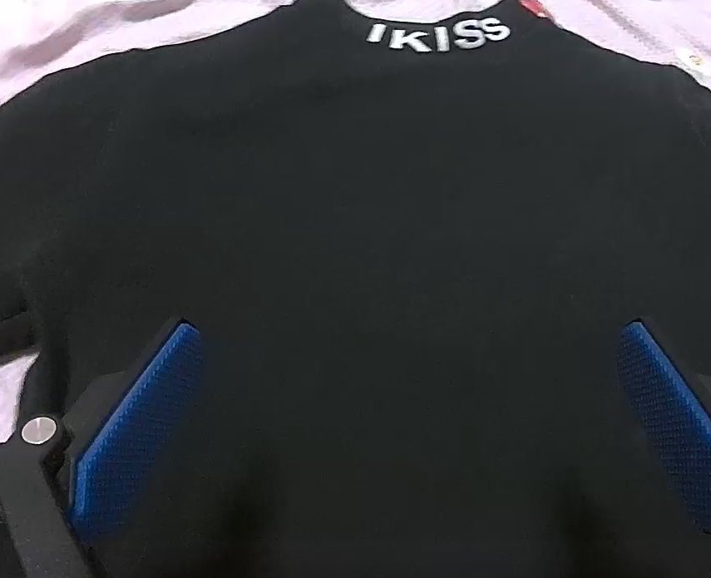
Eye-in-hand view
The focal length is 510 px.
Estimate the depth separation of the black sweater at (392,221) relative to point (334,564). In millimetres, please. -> About 64 mm
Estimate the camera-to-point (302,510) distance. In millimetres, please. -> About 174 mm
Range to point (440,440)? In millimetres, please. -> About 188 mm
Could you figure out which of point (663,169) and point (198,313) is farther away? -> Point (663,169)
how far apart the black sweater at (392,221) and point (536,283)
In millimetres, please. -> About 70 mm
